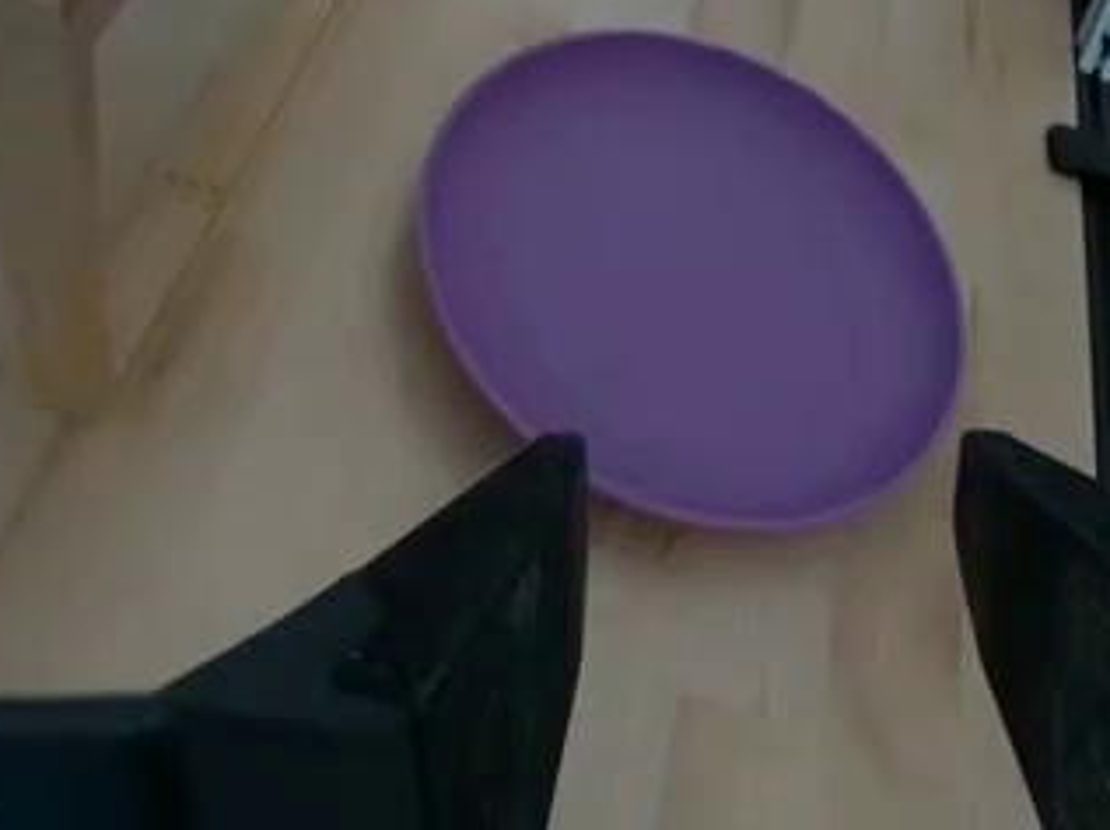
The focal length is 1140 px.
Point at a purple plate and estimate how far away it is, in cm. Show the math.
Pixel: (695, 295)
Opposite edges: (462, 103), (919, 456)
Span in the image = √((919 − 462)² + (456 − 103)²) = 577 px
Actual span ≈ 19.8 cm
Depth = focal length × actual span ÷ span in the image = 1140 × 19.8 ÷ 577 = 39.1 cm
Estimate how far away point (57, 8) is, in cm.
18.6
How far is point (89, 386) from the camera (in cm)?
30.1
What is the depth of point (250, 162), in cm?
37.4
